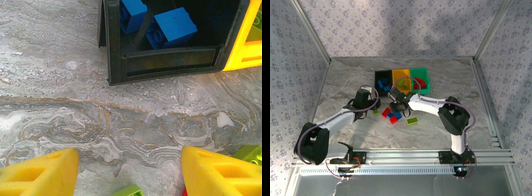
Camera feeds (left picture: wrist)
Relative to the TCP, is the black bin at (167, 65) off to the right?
yes
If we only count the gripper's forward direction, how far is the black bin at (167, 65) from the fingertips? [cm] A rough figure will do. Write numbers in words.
eight centimetres
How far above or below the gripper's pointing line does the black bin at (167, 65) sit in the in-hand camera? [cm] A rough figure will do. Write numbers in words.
up: three centimetres
